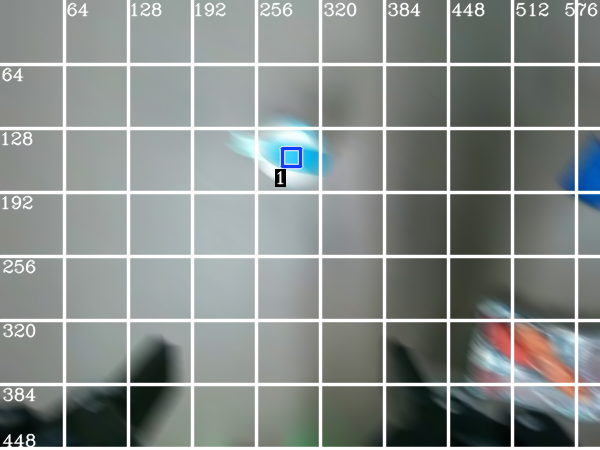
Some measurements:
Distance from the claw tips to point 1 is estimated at 0.226m.
